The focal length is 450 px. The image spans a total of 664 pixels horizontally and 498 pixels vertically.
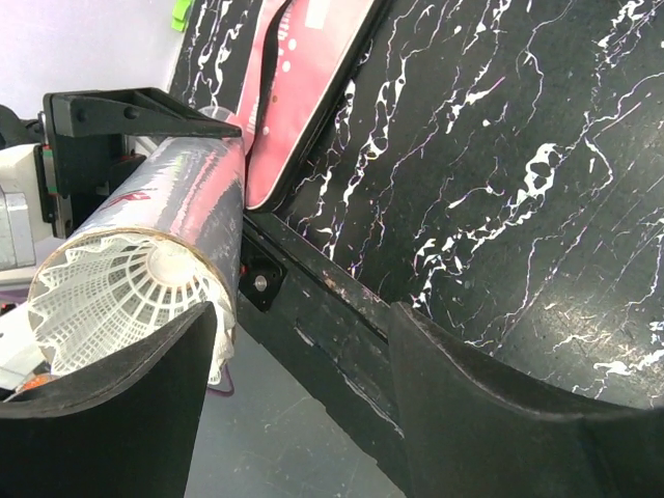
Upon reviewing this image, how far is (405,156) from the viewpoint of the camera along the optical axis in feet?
1.46

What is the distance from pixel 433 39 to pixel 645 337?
30.5 centimetres

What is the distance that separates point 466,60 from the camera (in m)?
0.41

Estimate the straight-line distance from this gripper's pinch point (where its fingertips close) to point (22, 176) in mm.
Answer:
211

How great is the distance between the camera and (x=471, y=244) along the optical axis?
410 millimetres

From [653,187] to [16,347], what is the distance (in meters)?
0.58

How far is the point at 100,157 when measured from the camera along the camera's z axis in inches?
11.45

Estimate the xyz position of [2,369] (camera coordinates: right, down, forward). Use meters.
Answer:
(-0.341, 0.125, 0.438)

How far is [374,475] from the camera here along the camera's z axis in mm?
482

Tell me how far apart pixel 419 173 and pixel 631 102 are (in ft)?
0.56

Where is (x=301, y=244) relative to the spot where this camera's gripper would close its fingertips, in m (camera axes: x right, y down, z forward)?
(-0.027, -0.027, 0.385)

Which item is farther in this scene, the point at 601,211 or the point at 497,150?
the point at 497,150

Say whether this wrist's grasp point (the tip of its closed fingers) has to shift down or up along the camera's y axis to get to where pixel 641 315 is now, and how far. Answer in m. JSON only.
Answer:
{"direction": "down", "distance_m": 0.027}

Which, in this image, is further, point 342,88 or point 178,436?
point 342,88

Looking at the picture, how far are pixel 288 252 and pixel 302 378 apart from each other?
15.3cm

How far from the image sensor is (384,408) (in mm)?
474

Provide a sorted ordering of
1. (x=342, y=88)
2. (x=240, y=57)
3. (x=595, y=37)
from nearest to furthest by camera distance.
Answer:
(x=595, y=37), (x=342, y=88), (x=240, y=57)

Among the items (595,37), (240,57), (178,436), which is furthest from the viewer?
(240,57)

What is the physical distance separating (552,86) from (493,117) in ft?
0.16

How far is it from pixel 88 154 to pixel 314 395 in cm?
36.8

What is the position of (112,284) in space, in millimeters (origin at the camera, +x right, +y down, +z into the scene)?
(-78, 13, 153)

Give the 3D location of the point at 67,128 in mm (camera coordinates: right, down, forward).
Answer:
(-153, -70, 250)

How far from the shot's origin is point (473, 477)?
7.5 cm

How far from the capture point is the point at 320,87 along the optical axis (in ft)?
1.59

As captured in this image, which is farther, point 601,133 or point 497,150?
point 497,150

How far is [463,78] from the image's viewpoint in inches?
16.07

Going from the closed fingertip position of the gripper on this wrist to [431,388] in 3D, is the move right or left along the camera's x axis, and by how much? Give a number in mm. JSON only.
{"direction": "right", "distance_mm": 32}
